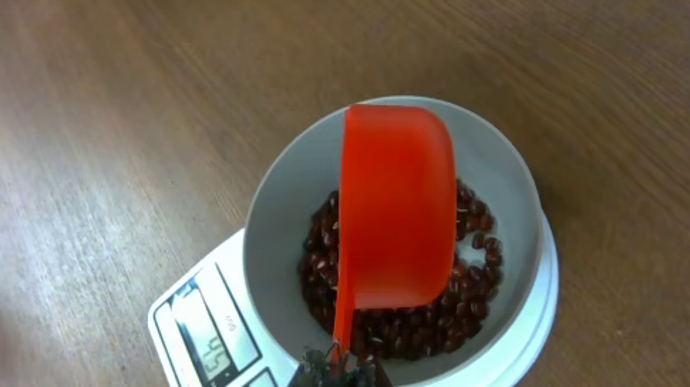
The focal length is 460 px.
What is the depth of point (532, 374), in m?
0.223
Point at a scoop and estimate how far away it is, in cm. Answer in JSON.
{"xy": [399, 179], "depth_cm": 10.7}
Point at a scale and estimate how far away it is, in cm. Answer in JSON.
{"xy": [228, 364], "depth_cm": 25.4}
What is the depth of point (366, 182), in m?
0.107
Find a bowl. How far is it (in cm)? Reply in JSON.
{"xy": [300, 179], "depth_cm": 21.9}
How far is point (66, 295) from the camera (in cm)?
33.5
